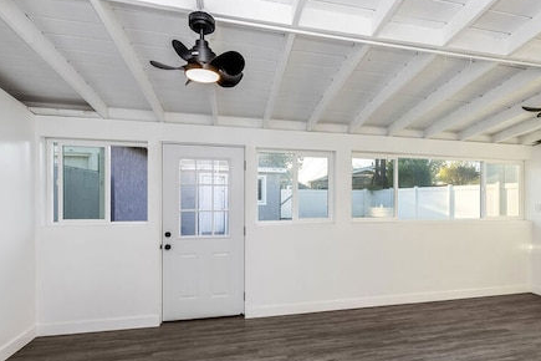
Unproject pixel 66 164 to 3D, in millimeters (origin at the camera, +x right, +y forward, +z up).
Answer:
(-2219, 4024, 144)

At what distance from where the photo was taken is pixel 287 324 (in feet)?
12.1

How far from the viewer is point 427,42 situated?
238 centimetres

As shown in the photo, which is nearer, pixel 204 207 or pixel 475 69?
pixel 475 69

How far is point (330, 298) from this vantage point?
4.13 m

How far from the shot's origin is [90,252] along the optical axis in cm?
383

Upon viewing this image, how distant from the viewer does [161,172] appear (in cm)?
406

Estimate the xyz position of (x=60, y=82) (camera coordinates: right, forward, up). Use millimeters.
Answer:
(-1888, 3402, 872)

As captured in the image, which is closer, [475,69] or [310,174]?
[475,69]

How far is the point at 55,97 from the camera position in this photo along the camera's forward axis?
3.73 meters

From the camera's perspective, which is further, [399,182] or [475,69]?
[399,182]

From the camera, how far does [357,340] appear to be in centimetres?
314

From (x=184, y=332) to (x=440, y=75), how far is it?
3737 mm

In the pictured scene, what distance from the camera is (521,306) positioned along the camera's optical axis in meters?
3.86

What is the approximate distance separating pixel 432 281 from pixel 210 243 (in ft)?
10.2

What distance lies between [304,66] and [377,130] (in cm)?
187

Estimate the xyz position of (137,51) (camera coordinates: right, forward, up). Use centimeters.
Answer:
(-101, 285, 100)

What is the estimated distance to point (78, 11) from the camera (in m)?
2.41

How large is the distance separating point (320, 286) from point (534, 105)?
3.30m

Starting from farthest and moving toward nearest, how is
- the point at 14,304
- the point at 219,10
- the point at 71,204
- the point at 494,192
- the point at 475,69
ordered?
the point at 494,192 > the point at 71,204 > the point at 14,304 > the point at 475,69 > the point at 219,10

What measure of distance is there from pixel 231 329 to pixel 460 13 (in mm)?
3596

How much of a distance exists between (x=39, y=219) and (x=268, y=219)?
241 cm

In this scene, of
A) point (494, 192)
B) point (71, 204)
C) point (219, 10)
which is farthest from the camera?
point (494, 192)
